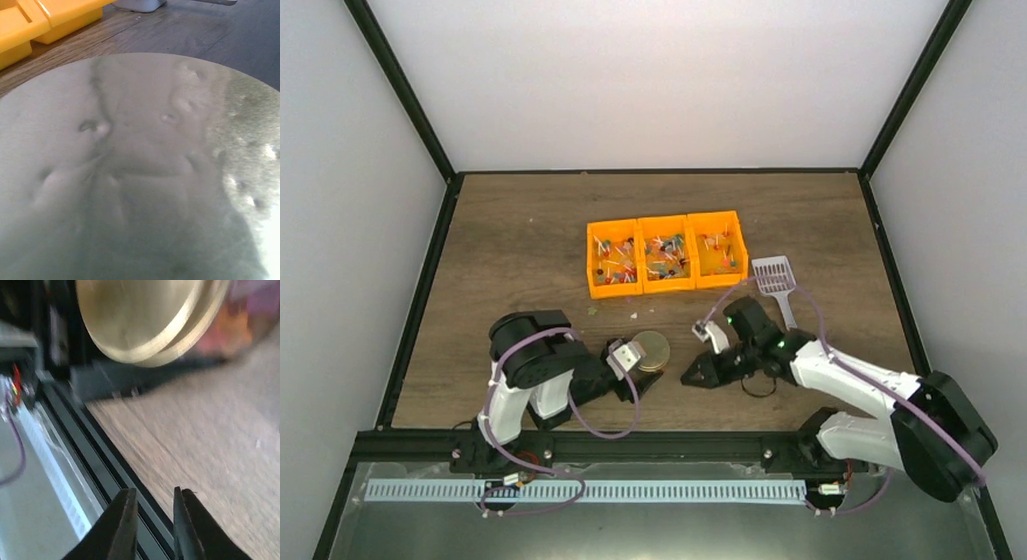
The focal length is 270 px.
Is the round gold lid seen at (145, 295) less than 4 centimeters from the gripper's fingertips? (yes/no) no
